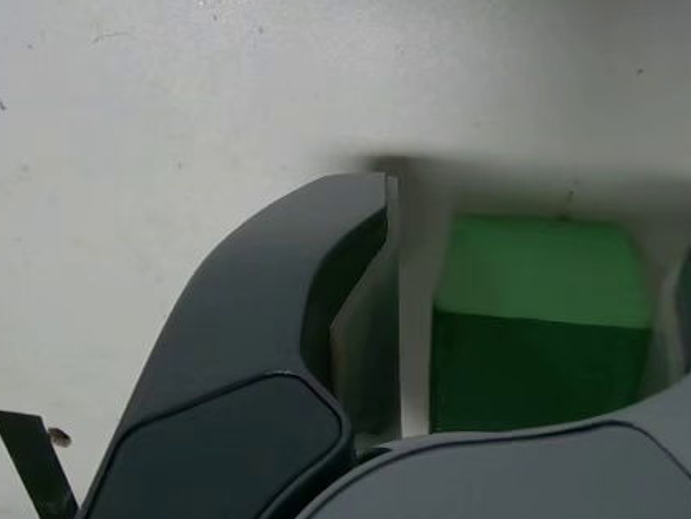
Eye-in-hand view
Question: Which of the spot at pixel (199, 494) and the green cube seen at (537, 320) is the camera farther from? Format: JSON
Answer: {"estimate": "green cube seen at (537, 320)"}

Question: Which one's nearer, the spot at pixel (633, 98) or the spot at pixel (251, 140)? Format: JSON
Answer: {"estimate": "spot at pixel (633, 98)"}

Question: What is the depth value of the spot at pixel (592, 168) (centimetres)? Format: JSON
Answer: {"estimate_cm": 13.4}

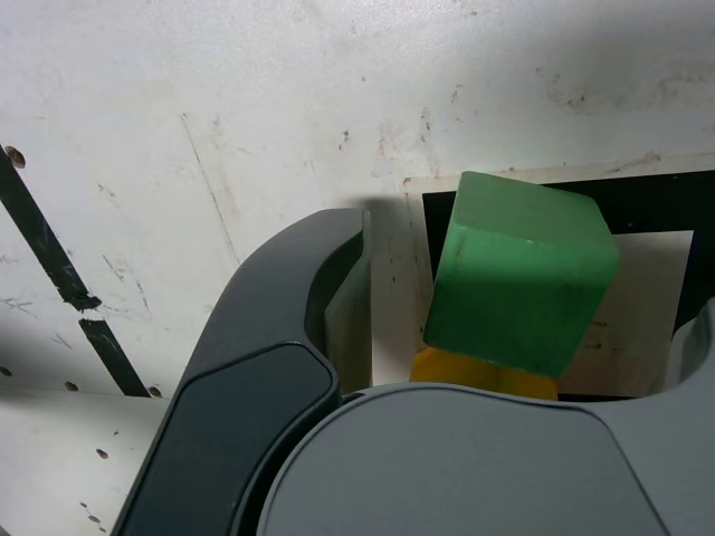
Question: Which of the green cube seen at (518, 284) and the spot at pixel (248, 351) is the camera farther from? Format: JSON
Answer: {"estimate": "green cube seen at (518, 284)"}

Question: Which one's nearer, the spot at pixel (47, 287) or the spot at pixel (284, 94)? Format: JSON
Answer: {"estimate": "spot at pixel (284, 94)"}

Question: What is the depth value of the spot at pixel (674, 59) (centimetres)? Format: JSON
Answer: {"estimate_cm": 10.5}

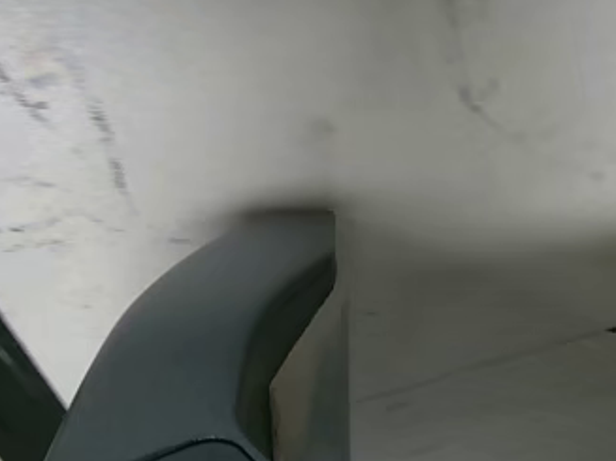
Question: Which of the spot at pixel (505, 360) and the spot at pixel (477, 157) is the camera farther from? Format: JSON
Answer: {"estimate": "spot at pixel (505, 360)"}

Question: Which one's nearer, the spot at pixel (23, 224) or the spot at pixel (127, 439)? Format: JSON
Answer: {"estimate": "spot at pixel (127, 439)"}

Question: What is the depth value of the spot at pixel (260, 170) (centimetres)? Format: JSON
Answer: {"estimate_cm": 11.8}

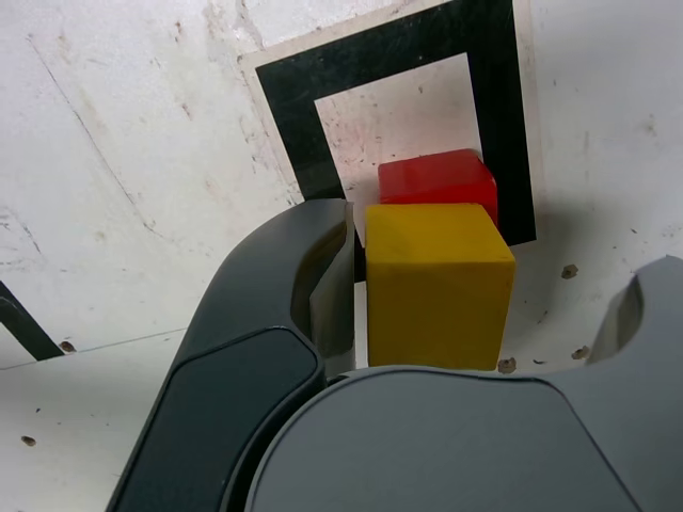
Question: What is the depth value of the spot at pixel (358, 90) (centimetres)? Format: JSON
Answer: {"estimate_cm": 16.2}

